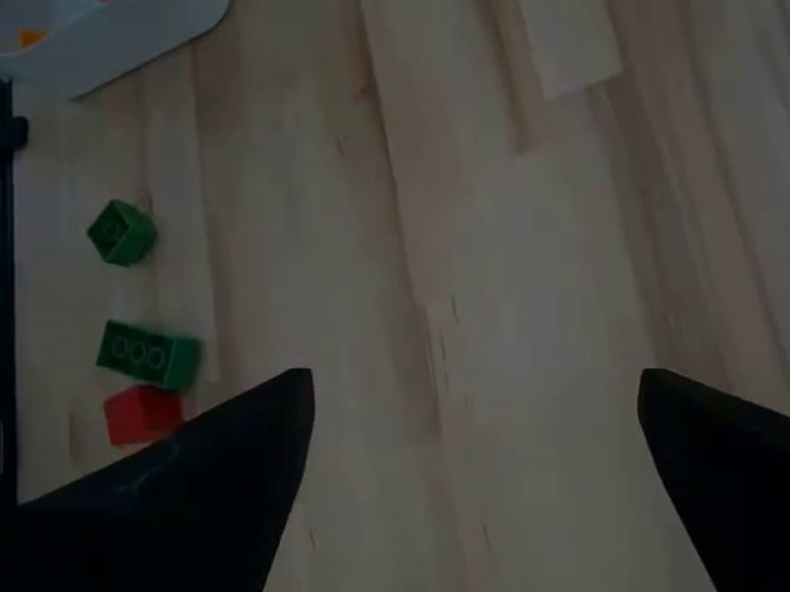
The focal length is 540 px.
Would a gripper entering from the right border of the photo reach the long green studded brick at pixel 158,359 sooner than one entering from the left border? no
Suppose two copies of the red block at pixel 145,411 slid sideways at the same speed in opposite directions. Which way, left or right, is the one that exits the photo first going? left
